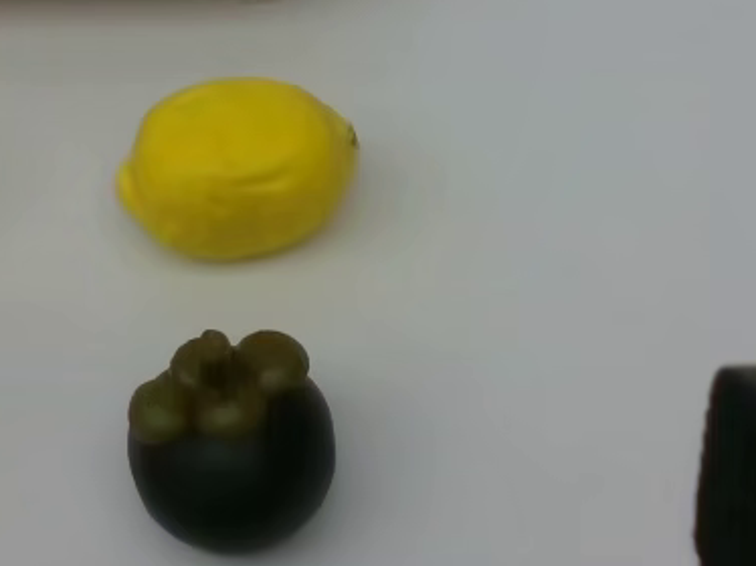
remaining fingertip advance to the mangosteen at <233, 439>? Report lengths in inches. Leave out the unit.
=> 7.6
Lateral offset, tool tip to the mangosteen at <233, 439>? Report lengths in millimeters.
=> 14 right
